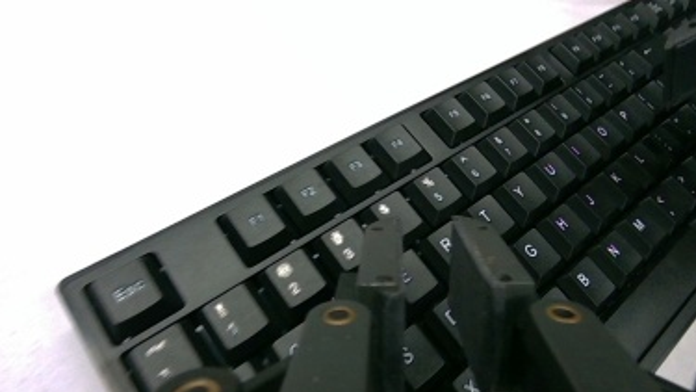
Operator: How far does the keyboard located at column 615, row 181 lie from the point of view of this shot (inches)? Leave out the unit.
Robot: 6
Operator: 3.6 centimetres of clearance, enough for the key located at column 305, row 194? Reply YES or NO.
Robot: YES.
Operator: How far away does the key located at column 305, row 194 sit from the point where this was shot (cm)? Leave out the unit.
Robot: 13
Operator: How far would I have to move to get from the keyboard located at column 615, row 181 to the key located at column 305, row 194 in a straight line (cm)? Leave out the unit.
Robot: 12
